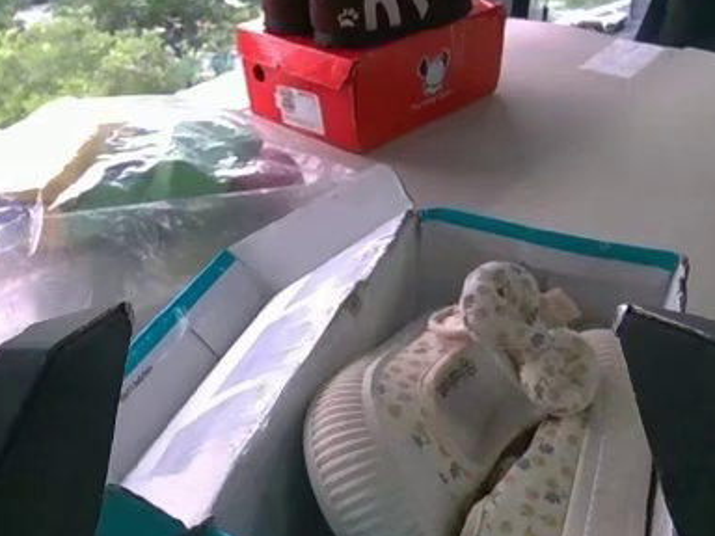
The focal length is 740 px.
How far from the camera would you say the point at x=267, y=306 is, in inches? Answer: 14.8 in
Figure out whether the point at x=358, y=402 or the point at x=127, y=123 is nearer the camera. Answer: the point at x=358, y=402
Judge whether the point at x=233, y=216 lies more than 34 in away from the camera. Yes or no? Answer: no
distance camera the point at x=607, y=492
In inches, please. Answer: 10.3 in
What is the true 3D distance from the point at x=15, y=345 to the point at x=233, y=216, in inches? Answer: 13.8 in
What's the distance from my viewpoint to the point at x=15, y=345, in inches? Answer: 3.0 in
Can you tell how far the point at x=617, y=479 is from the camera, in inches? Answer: 10.5 in
